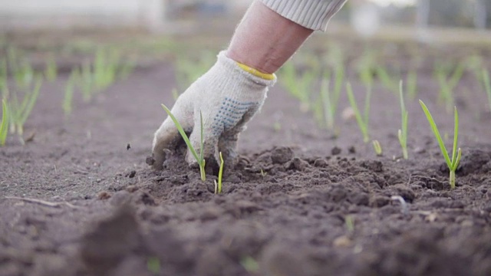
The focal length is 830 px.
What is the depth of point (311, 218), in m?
0.908
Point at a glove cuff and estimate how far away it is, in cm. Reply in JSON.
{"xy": [242, 70], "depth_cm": 105.7}
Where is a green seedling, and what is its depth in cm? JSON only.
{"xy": [442, 145], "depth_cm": 102.9}
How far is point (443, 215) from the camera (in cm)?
91.4
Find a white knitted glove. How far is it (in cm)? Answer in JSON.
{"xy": [217, 111], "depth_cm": 107.8}
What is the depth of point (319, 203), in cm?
94.8
